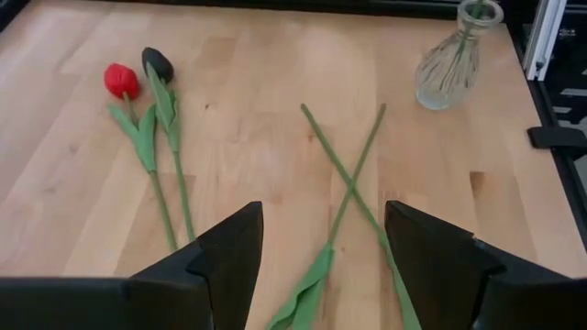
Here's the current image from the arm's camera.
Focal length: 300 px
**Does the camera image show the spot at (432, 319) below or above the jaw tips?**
The spot at (432, 319) appears below the jaw tips in the camera image.

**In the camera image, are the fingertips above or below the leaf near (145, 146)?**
The fingertips appear below the leaf near (145, 146) in the camera image.

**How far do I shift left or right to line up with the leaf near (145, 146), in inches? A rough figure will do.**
7 in left.

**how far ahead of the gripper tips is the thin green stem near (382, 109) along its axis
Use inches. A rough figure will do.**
10 in ahead.

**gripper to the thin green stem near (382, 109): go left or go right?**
Right, no doubt.

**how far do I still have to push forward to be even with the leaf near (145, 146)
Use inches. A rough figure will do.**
Looks like 8 in.

